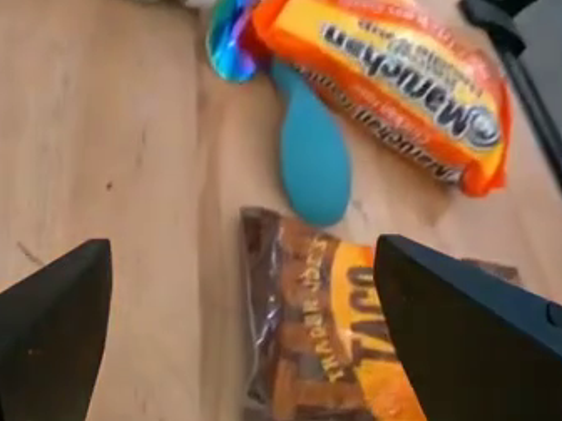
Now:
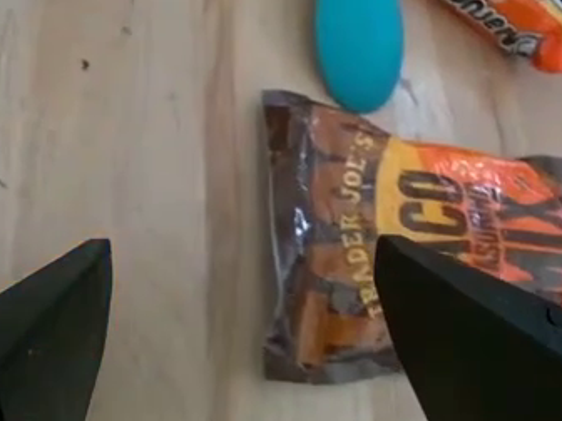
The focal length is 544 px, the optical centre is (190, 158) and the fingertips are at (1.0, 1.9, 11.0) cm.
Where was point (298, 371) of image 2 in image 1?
out of view
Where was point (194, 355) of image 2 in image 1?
[189, 407]
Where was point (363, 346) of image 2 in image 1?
[329, 407]
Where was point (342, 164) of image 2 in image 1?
[303, 261]
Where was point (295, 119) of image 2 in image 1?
[265, 227]
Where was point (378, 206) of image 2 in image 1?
[333, 293]
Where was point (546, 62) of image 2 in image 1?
[469, 189]
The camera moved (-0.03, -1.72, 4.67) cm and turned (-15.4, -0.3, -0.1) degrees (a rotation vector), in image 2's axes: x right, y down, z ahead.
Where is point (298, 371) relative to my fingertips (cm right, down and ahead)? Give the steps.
Match in image 1: out of view, so can't triangulate
Depth by eye ≈ 13.1 cm
Right of the camera = (x - centre x) · depth / focal length = (298 - 190) · 13.1 / 544 = 2.6 cm
Down from the camera = (y - centre y) · depth / focal length = (371 - 158) · 13.1 / 544 = 5.1 cm
From the fingertips = (right, down, depth) - fingertips = (2.6, 5.1, 13.1) - (1.0, 1.9, 11.0) = (1.6, 3.2, 2.1) cm
Would the fingertips close on that exact spot? no
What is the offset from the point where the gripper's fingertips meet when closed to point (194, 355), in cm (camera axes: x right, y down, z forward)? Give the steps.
Match in image 1: (189, 407)
Lens distortion: small
With the camera's turn undone = (189, 407) rotated by (15.4, 0.3, 0.1) degrees = (192, 246)
Parallax in y = 246 - 355 = -109 px
Pixels from centre = 246 - 158 = 88 px
Depth = (focal length · move down - pixels from centre · move ahead) / parallax = (544 · (-1.72) - 88 · 4.67) / (-109) = (-935.68 - 410.96) / (-109) = -1346.64 / (-109) = 12.4 cm
Right of the camera = (x - centre x) · depth / focal length = (194 - 190) · 12.4 / 544 = 0.1 cm
Down from the camera = (y - centre y) · depth / focal length = (355 - 158) · 12.4 / 544 = 4.5 cm
From the fingertips = (right, down, depth) - fingertips = (0.1, 4.5, 12.4) - (1.0, 1.9, 11.0) = (-0.9, 2.6, 1.4) cm
Would the fingertips close on that exact spot? no
